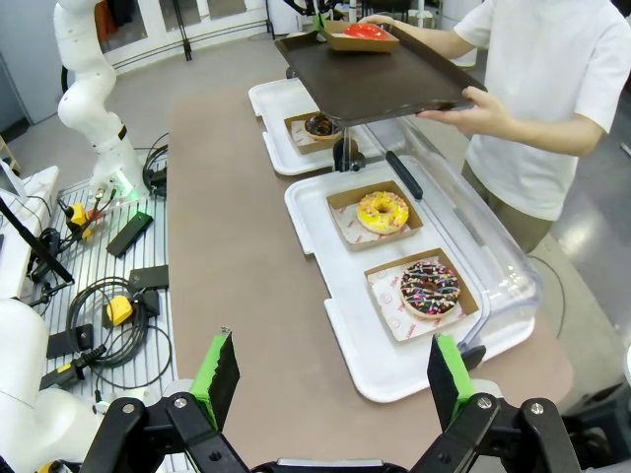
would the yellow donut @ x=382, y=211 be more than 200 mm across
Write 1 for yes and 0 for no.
0
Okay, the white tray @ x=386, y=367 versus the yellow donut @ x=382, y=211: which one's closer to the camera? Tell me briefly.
The white tray, I think.
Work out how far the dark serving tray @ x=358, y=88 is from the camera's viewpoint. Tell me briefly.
Maybe 569 mm.
